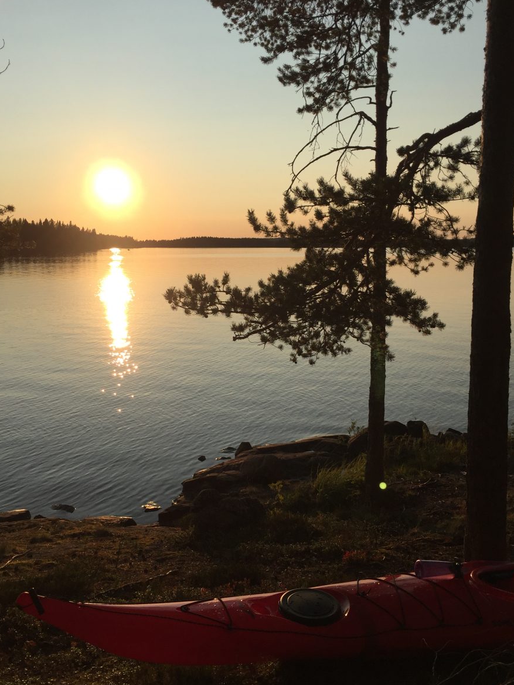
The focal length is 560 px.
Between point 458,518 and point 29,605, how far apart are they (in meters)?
7.29

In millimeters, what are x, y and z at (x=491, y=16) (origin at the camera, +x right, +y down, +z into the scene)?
(2408, -3355, 5732)

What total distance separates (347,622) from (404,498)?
6.55 m

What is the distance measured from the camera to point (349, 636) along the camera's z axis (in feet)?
16.3

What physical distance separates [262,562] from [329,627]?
342cm

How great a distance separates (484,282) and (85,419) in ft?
69.6

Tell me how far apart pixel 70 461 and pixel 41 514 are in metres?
4.23

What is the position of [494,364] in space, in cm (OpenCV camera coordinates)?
(252, 24, 592)

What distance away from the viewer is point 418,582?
5648 millimetres

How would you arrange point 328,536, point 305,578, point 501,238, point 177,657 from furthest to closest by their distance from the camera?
1. point 328,536
2. point 305,578
3. point 501,238
4. point 177,657

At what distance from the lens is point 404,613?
17.3ft

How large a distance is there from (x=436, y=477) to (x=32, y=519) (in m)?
9.79

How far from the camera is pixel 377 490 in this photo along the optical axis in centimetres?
1158

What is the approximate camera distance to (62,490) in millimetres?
17291

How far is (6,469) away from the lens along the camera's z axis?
61.9ft

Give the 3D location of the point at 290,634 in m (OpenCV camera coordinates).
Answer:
(0.30, 2.59, 4.94)

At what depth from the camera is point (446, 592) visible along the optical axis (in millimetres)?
5448

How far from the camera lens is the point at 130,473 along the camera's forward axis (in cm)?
1868

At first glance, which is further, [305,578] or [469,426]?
[305,578]

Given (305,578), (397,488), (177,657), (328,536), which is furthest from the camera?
(397,488)

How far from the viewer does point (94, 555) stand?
31.0 feet

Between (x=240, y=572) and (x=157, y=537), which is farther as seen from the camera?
(x=157, y=537)
